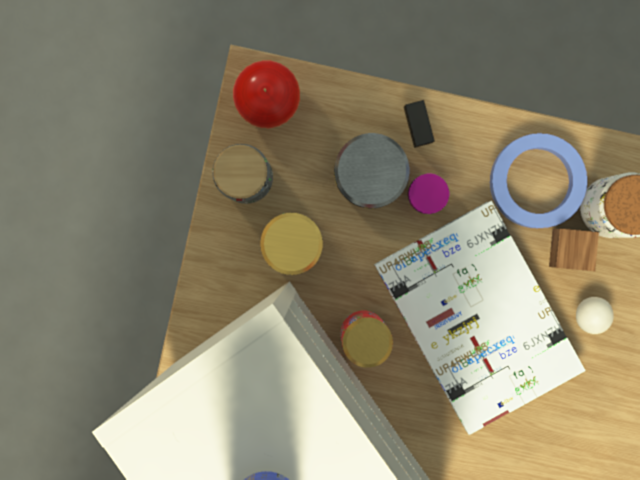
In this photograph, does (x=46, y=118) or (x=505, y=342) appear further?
(x=46, y=118)

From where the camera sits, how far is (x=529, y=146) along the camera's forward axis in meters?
1.39

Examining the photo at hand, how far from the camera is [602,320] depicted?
1374 mm

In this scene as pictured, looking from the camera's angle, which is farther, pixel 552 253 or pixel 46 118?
pixel 46 118

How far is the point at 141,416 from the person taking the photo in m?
0.91

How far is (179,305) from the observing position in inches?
55.71

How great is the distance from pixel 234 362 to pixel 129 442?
0.10 metres

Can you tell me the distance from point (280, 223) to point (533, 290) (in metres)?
0.30

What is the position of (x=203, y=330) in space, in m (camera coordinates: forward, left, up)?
(1.415, 0.135, -0.105)

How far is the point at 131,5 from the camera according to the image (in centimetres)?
236.0

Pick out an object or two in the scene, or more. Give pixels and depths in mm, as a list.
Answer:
- block (419, 123): 1385 mm
- cylinder (428, 194): 1391 mm

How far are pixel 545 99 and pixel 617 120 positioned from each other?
0.475 ft

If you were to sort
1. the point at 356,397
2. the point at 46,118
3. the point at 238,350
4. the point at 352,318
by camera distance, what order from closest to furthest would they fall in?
the point at 238,350
the point at 356,397
the point at 352,318
the point at 46,118

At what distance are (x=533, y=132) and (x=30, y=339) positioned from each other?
1281mm

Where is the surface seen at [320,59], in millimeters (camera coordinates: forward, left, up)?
(2359, -1, 349)

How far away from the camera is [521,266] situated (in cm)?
137.9

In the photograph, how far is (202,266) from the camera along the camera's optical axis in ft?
4.64

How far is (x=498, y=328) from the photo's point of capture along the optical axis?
1379 millimetres
